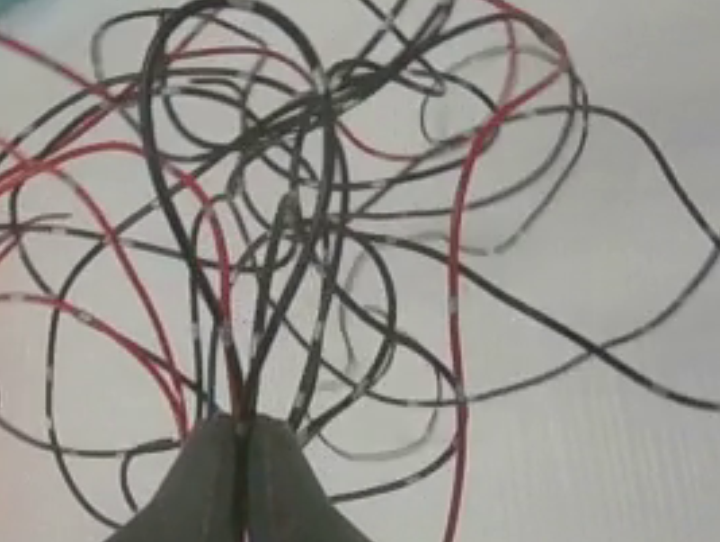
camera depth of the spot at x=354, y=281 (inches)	18
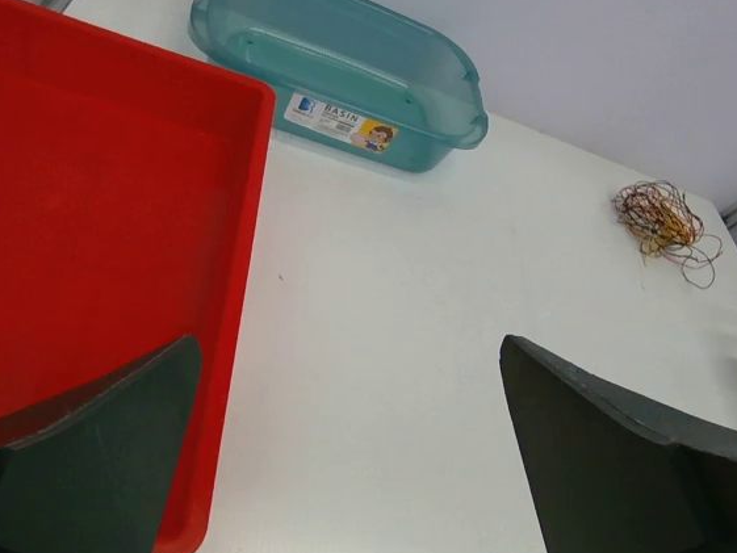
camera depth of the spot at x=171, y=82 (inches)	20
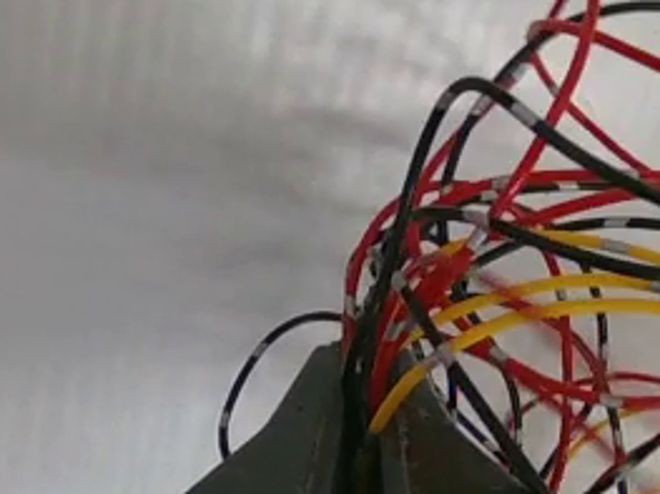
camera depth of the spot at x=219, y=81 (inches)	6
